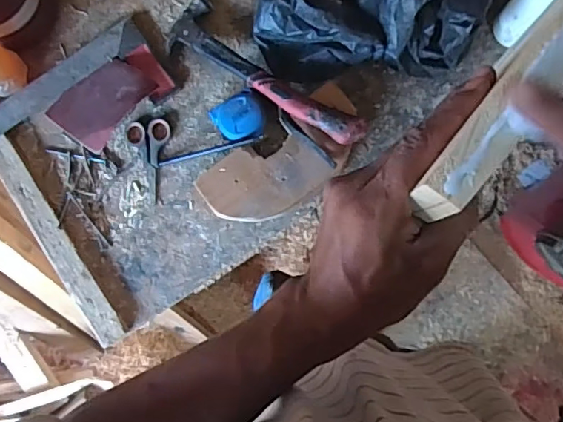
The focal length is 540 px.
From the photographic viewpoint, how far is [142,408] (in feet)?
1.16

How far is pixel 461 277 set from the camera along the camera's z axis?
144.3 centimetres

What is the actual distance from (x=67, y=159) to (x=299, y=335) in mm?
467

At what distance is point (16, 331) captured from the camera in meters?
1.10

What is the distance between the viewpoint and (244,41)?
0.70m

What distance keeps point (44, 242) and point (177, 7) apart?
1.151ft

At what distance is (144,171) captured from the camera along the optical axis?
67.7cm

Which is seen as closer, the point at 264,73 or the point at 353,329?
the point at 353,329

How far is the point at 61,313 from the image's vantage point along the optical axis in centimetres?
109.8

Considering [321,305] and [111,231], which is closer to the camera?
[321,305]

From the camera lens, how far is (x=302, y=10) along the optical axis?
62.5cm

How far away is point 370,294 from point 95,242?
1.499 ft

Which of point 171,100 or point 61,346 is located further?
point 61,346

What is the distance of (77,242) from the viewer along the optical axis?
0.66 meters

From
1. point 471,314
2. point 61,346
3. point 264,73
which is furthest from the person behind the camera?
point 471,314

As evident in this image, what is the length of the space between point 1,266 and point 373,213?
87.7 centimetres

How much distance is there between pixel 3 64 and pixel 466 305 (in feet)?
4.04

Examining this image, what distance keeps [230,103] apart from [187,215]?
0.495 ft

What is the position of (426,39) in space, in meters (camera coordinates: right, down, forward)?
(0.164, -0.196, 0.625)

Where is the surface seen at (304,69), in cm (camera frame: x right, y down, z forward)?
(2.8, -18.3, 69.4)

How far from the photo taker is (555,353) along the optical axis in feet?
4.70

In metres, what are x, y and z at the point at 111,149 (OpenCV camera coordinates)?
(-0.221, -0.080, 0.678)

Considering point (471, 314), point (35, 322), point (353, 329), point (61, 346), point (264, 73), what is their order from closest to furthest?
1. point (353, 329)
2. point (264, 73)
3. point (35, 322)
4. point (61, 346)
5. point (471, 314)
